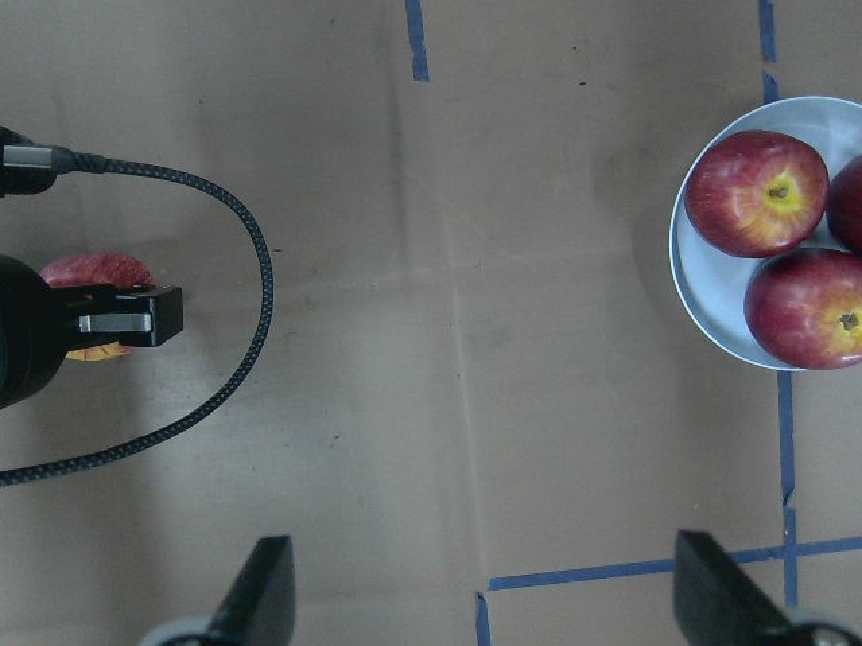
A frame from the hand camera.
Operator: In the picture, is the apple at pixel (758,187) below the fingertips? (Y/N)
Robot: N
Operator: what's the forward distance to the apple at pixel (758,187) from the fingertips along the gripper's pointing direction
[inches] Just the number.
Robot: 8.5
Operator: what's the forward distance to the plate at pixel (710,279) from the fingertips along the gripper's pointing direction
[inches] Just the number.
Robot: 11.1
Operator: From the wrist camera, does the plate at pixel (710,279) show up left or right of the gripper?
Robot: right
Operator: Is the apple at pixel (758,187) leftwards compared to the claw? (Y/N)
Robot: N
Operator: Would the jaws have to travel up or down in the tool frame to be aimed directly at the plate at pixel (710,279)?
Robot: up
